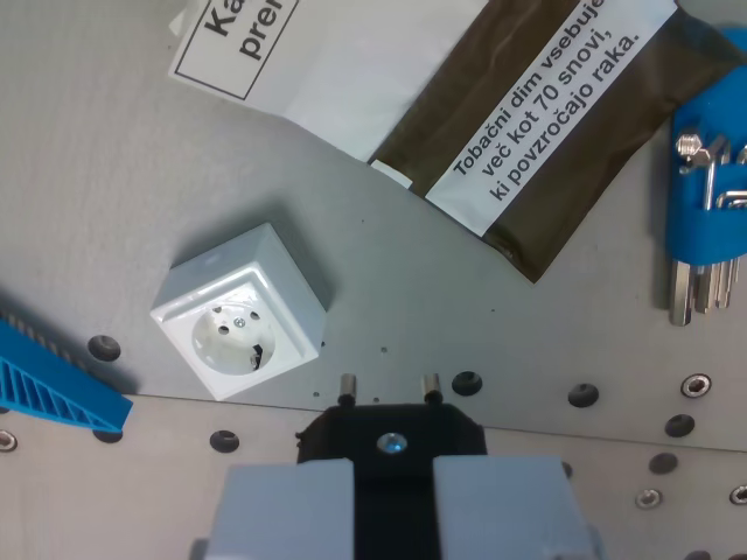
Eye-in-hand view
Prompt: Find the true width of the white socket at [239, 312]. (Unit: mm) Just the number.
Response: 75

